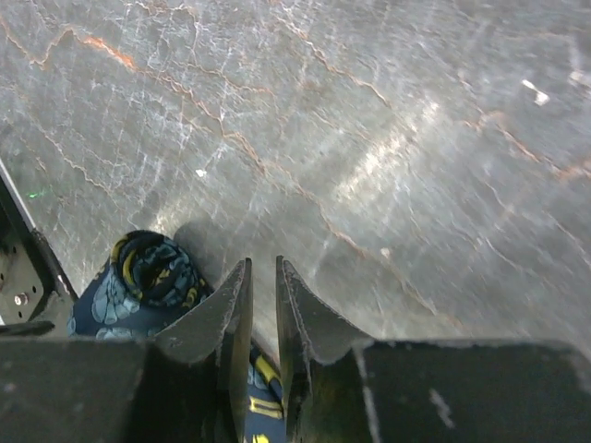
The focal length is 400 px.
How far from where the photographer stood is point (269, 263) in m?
0.196

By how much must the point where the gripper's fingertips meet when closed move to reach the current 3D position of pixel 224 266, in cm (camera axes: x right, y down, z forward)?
(-2.6, 0.7, 6.2)

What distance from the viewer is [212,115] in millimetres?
202

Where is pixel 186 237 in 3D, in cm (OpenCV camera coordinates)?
(-6.2, 0.9, 22.2)

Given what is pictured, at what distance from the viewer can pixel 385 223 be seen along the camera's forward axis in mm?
164

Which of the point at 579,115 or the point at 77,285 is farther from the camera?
the point at 77,285

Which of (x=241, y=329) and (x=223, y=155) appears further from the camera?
(x=223, y=155)

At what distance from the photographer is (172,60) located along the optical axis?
21.2cm

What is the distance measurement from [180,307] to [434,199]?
0.123 metres

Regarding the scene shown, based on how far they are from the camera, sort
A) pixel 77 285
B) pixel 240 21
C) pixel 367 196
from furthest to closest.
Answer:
pixel 77 285 > pixel 240 21 > pixel 367 196

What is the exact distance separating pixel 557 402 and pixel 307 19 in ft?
0.560

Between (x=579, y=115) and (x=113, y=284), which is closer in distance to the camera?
(x=579, y=115)

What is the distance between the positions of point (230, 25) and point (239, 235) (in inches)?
4.04

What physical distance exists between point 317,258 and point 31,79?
26.5 cm

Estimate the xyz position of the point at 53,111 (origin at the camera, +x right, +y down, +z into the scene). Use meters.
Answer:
(-0.176, -0.080, 0.277)

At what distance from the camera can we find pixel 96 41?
242mm

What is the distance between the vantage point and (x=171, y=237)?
22.9cm

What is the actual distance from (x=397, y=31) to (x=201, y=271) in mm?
150

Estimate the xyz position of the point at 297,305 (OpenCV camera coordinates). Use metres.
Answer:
(0.000, 0.021, 0.099)

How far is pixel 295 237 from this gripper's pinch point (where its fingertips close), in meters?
0.040

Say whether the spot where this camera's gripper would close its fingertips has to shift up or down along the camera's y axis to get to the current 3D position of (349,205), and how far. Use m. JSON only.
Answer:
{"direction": "up", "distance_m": 0.024}

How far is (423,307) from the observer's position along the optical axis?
161mm

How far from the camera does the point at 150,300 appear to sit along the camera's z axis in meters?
0.176

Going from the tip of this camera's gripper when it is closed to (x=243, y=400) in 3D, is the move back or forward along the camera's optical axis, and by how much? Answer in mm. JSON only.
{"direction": "back", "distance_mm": 41}

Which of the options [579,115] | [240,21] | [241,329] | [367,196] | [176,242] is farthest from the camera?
[176,242]

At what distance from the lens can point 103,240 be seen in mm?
264

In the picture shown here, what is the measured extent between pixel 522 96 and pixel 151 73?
7.19 inches
